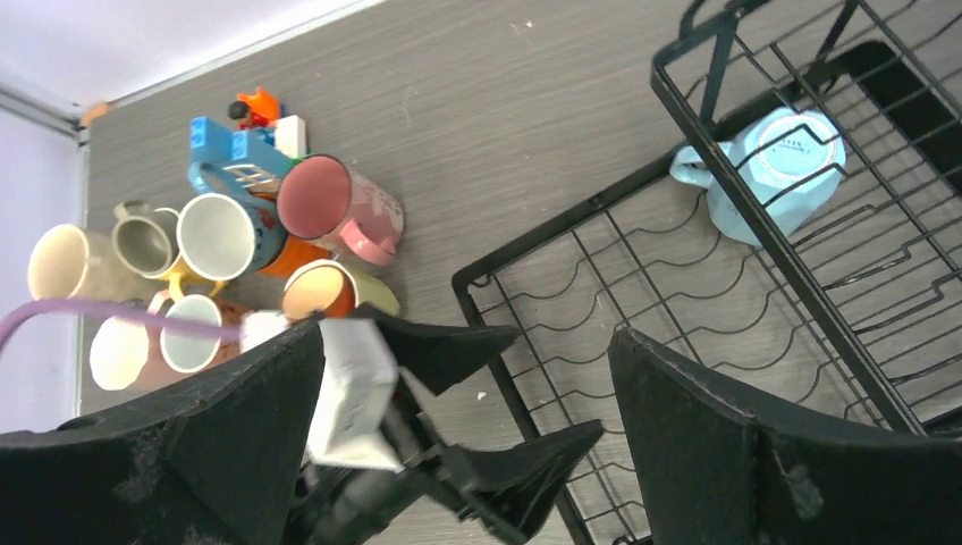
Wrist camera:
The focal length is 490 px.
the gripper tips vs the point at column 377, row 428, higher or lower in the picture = higher
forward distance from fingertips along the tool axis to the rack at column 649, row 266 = 225 millimeters
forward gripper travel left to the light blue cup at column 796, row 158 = 189 millimeters
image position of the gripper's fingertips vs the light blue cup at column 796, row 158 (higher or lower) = lower
